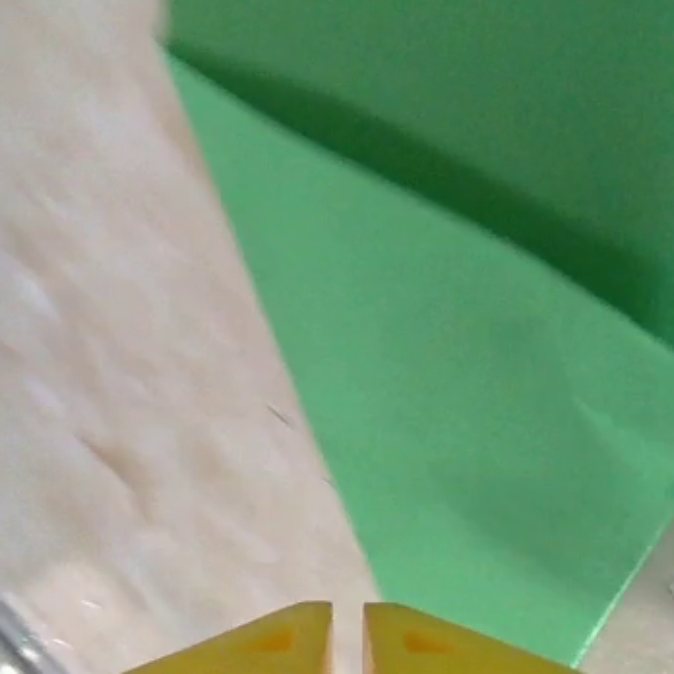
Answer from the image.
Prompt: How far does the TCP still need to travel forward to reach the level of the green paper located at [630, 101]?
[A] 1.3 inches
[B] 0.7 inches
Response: [B]

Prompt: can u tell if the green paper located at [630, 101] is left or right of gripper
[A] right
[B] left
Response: [A]

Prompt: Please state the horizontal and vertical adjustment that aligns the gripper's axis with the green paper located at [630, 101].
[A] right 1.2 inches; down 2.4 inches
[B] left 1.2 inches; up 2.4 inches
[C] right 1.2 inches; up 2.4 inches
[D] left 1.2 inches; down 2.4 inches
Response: [C]

